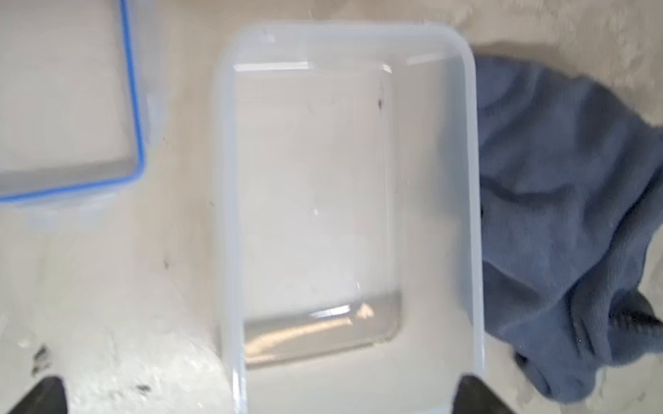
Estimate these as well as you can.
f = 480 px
the surface at x=72, y=135 camera distance: 22 cm
true distance the surface at x=178, y=410 to the surface at x=185, y=37: 19 cm
depth at the surface at x=601, y=254: 33 cm
depth at the surface at x=185, y=37: 23 cm
lens-to-surface at x=284, y=356 distance: 30 cm
Euclidean the surface at x=598, y=93–the surface at x=284, y=356: 25 cm
farther from camera (the surface at x=178, y=410 vs the surface at x=620, y=209): the surface at x=620, y=209
depth of the surface at x=598, y=93: 33 cm
